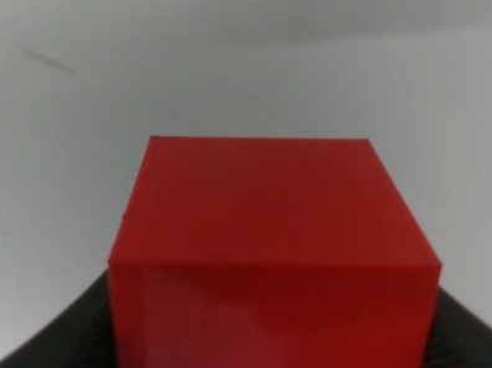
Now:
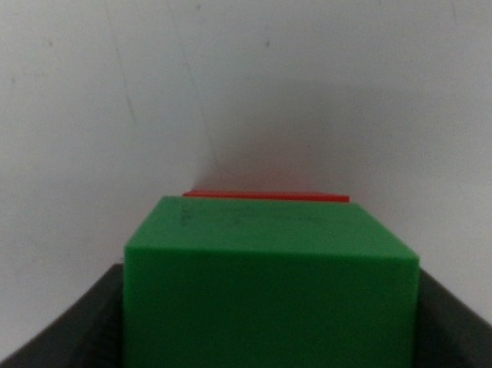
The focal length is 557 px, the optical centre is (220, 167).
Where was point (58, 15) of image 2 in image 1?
out of view
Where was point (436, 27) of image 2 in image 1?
out of view
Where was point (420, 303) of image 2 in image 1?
on the gripper
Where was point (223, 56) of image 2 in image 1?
out of view
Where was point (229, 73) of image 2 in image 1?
out of view
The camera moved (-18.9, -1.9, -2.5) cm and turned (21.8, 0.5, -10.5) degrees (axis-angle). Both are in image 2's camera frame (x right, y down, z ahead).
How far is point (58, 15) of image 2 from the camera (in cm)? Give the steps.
Same point in image 1: out of view, so can't triangulate
Depth: about 20.2 cm
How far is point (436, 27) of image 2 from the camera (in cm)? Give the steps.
Same point in image 1: out of view, so can't triangulate
Depth: about 21.0 cm
